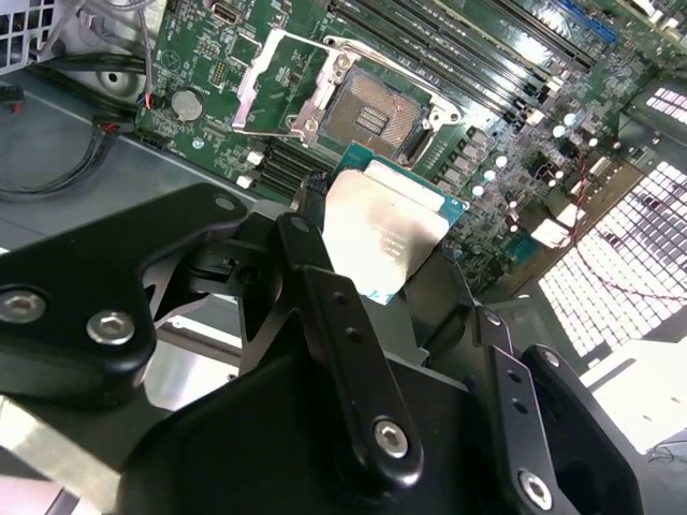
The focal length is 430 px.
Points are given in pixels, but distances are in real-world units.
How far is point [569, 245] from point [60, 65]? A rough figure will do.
about 373 mm
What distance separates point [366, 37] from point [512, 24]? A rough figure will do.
about 87 mm
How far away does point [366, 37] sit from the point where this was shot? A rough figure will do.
about 257 mm
